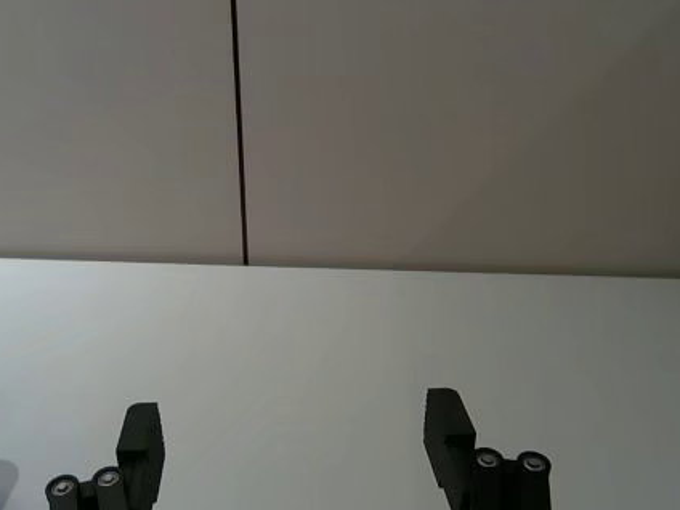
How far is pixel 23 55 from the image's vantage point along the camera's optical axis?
0.478m

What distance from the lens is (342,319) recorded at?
0.512 m

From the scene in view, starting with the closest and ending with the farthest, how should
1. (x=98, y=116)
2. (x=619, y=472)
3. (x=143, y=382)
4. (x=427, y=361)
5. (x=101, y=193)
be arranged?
1. (x=619, y=472)
2. (x=143, y=382)
3. (x=427, y=361)
4. (x=98, y=116)
5. (x=101, y=193)

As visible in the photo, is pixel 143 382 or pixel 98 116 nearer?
pixel 143 382

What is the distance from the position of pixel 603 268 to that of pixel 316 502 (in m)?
0.355

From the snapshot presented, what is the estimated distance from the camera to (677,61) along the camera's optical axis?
488 mm

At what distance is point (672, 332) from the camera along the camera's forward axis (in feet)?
1.686

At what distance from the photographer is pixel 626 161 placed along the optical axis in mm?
530

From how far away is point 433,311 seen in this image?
526mm

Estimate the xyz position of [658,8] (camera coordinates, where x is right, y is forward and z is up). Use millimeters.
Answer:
(223, 468, 174)

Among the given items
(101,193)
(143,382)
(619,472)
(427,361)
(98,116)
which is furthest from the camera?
(101,193)

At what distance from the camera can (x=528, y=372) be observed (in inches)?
18.38

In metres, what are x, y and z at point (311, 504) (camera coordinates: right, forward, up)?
(-0.017, 0.361, -0.143)

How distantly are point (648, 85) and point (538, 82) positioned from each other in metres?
0.081

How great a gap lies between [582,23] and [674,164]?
14.4cm

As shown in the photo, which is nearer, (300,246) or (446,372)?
(446,372)

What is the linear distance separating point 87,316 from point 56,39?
0.728ft

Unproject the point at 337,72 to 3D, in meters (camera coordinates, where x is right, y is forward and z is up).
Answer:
(-0.003, 0.491, 0.141)

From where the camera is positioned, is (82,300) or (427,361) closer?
(427,361)

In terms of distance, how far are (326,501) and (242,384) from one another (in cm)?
11.2

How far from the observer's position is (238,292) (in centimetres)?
53.7

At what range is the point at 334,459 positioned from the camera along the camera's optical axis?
390 millimetres

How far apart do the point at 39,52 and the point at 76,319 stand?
0.709ft
